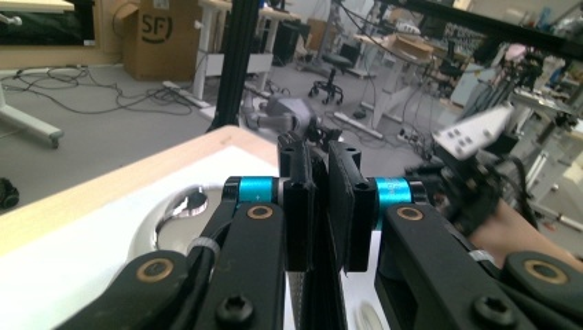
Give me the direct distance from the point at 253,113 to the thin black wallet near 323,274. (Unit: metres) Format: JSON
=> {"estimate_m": 2.15}
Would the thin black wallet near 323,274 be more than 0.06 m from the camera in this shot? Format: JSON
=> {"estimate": true}
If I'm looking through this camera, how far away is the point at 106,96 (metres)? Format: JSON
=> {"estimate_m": 1.91}
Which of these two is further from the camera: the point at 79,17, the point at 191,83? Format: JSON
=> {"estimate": "point at 191,83"}
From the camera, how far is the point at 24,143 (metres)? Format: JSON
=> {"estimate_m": 1.33}
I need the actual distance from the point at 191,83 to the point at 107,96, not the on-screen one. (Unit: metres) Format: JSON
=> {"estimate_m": 0.73}
